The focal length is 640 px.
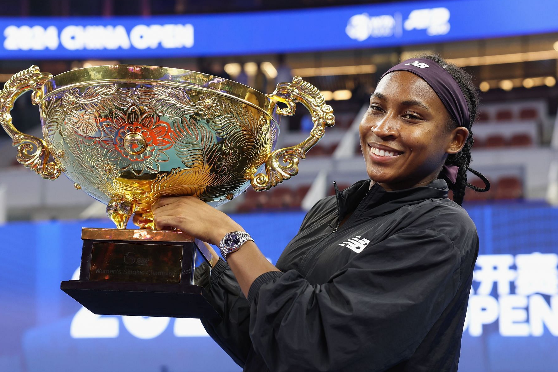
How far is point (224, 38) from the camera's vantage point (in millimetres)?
8549

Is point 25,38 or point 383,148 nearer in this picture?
point 383,148

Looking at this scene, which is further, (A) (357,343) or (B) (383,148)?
(B) (383,148)

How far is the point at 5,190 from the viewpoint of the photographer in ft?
15.5

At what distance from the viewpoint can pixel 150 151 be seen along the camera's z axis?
1.02m

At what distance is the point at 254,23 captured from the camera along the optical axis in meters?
8.57

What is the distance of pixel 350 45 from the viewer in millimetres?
8177

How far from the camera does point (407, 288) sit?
2.73 ft

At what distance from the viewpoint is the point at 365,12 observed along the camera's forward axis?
26.9 feet

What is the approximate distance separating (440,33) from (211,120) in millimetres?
7355

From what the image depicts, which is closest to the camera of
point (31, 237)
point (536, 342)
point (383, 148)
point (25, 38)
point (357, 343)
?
point (357, 343)

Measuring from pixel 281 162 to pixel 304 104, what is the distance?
0.38ft

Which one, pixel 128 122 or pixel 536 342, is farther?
pixel 536 342

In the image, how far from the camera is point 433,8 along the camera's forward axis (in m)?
7.88

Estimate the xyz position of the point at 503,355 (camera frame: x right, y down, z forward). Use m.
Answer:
(1.21, 0.91, 3.41)

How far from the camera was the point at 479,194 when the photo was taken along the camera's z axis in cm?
443

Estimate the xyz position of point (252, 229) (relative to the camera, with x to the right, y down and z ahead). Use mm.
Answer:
(-156, 254, 3745)

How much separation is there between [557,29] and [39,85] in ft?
25.3

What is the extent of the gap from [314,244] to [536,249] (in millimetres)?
2684

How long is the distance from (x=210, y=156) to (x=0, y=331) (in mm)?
3381

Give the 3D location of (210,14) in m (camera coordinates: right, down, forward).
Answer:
(-0.93, -2.30, 8.56)

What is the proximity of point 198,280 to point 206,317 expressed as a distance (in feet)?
0.23

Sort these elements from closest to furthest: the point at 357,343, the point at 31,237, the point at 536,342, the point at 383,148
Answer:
the point at 357,343 < the point at 383,148 < the point at 536,342 < the point at 31,237
